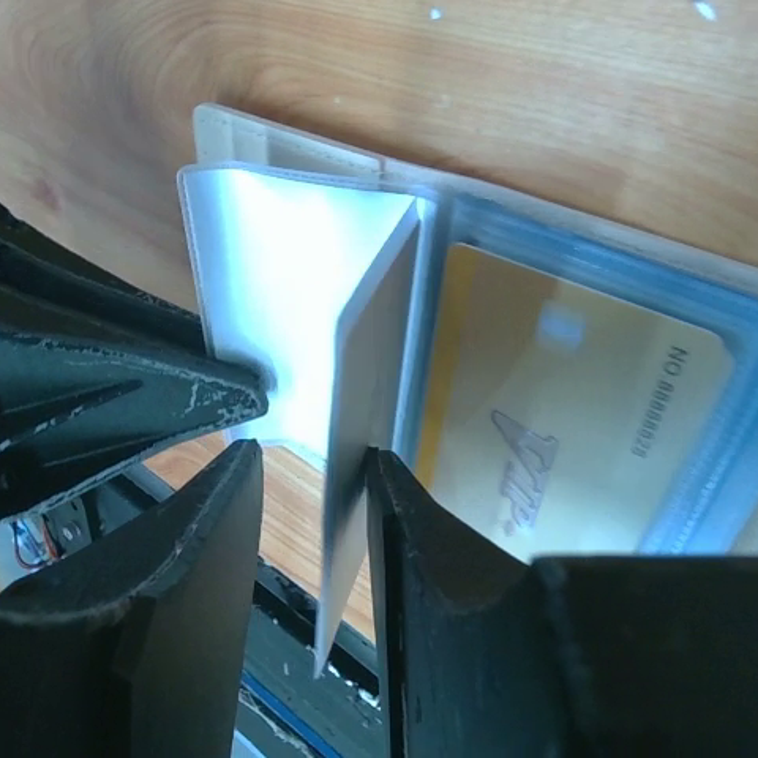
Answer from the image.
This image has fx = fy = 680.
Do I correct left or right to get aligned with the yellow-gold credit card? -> right
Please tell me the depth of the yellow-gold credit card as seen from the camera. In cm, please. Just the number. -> 13.9
